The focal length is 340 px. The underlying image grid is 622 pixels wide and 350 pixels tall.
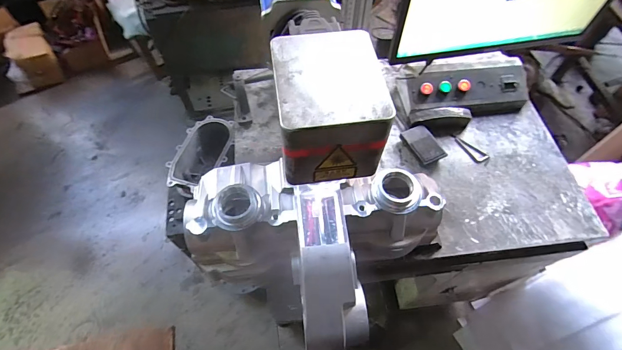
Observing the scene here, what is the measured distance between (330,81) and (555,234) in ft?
2.295

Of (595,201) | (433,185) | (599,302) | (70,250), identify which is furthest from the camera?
(70,250)

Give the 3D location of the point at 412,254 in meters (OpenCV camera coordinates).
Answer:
(0.208, 0.164, 0.695)

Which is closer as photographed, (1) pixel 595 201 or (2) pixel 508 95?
(2) pixel 508 95

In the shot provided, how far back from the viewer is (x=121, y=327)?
1401 mm

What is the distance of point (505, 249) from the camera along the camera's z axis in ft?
2.348

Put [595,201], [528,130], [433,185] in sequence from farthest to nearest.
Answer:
[595,201]
[528,130]
[433,185]

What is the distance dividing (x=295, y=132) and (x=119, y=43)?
244.0cm

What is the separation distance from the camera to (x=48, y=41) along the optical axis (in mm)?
2034

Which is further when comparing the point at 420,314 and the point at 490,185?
the point at 420,314

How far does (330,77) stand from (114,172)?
1.773 meters

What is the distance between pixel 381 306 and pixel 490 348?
37.9cm

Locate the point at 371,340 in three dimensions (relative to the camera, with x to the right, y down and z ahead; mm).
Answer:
(249, 677, 1384)

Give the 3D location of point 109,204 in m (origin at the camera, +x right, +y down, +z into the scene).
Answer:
(-0.992, 0.146, 1.668)

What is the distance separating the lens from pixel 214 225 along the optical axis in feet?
1.890

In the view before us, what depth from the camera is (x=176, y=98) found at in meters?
2.015

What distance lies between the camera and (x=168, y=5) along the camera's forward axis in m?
1.426

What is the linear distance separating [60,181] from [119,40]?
3.450 feet

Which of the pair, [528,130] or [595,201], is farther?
[595,201]

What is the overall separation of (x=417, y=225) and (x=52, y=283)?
1627 millimetres

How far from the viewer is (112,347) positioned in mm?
869

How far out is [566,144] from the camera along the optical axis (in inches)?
79.87

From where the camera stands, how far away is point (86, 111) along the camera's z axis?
2011mm
